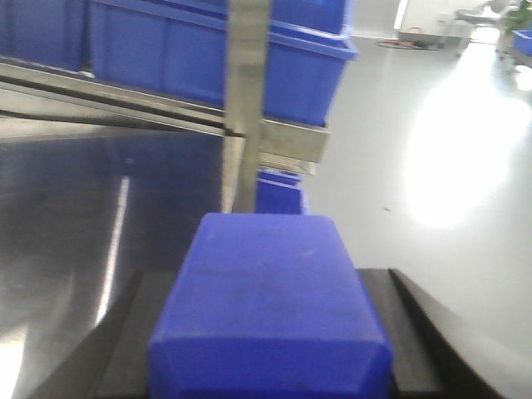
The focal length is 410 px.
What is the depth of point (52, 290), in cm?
39.3
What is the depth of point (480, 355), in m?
0.073
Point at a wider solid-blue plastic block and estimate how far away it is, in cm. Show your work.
Location: (268, 316)
Edges: (165, 306), (372, 306)
Size in pixels = 372 - 165 = 207 px
Physical size ~ 3.9 cm
Distance from the camera = focal length * physical size / size in pixels = 410 * 3.9 / 207 = 7.7 cm
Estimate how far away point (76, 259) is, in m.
0.431
